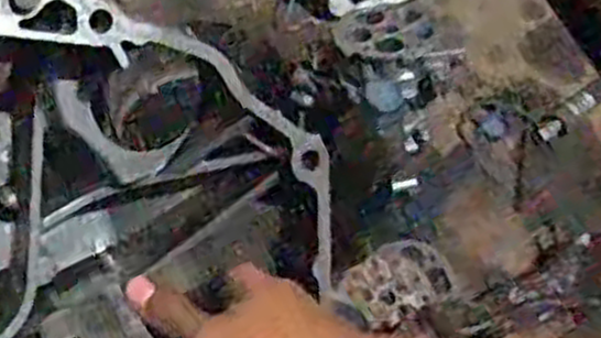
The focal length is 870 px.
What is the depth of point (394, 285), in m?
0.846
